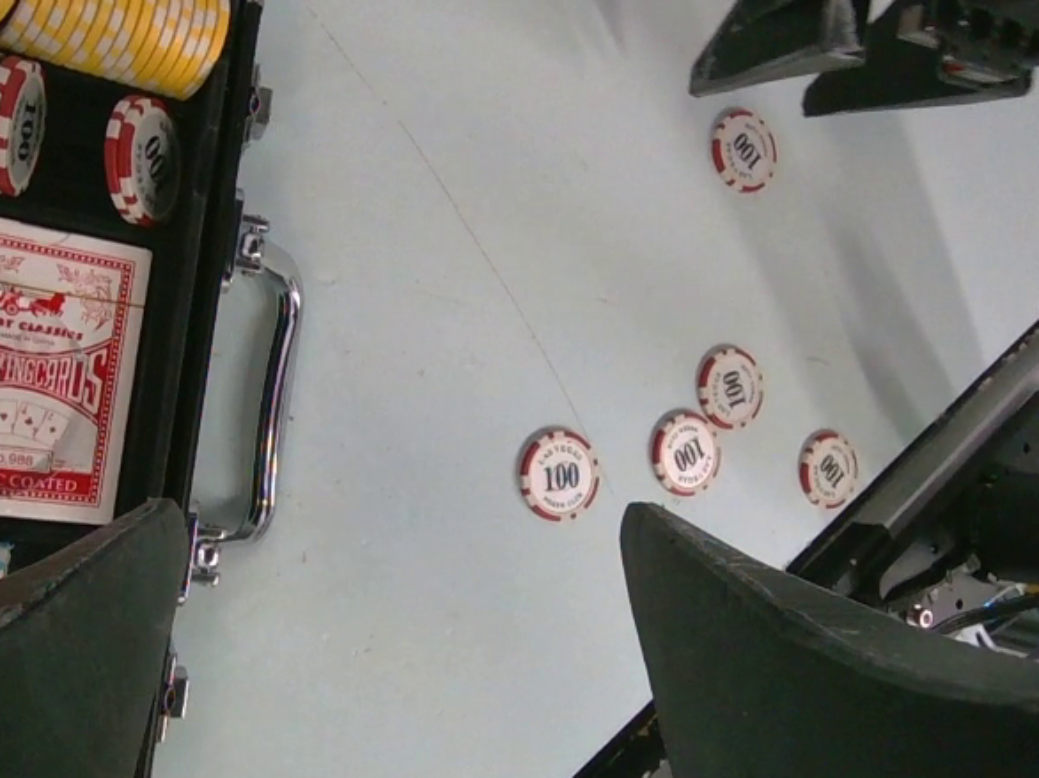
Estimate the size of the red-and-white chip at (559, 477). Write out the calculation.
Real size ~ 4.0 cm
Opposite edges: (559, 429), (559, 520)
Apparent size = 520 - 429 = 91 px
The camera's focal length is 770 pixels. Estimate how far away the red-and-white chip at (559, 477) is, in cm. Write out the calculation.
Depth = focal length * real size / apparent size = 770 * 4.0 / 91 = 33.8 cm
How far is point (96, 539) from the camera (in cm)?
11.8
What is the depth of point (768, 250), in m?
0.388
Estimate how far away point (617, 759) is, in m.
0.355
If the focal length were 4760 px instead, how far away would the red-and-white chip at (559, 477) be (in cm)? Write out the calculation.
Depth = focal length * real size / apparent size = 4760 * 4.0 / 91 = 209.2 cm
